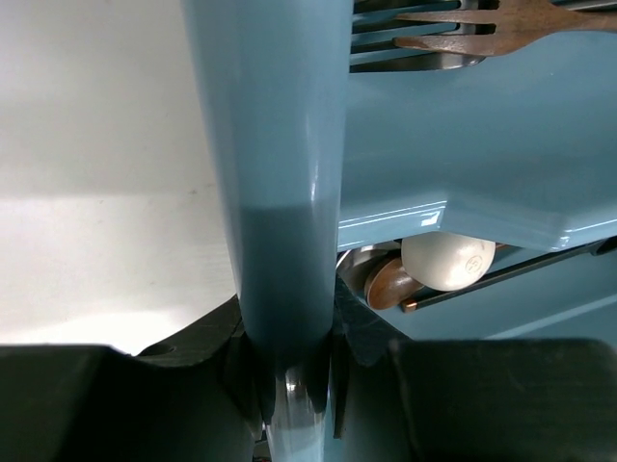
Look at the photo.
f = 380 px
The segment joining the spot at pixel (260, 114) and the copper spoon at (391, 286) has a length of 15 cm.
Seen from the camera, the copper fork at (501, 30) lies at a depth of 13 cm.
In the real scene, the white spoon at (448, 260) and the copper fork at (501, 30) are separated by 10 cm, point to point.
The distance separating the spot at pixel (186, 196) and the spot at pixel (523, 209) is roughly 13 cm.
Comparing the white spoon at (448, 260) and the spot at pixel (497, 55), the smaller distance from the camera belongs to the spot at pixel (497, 55).
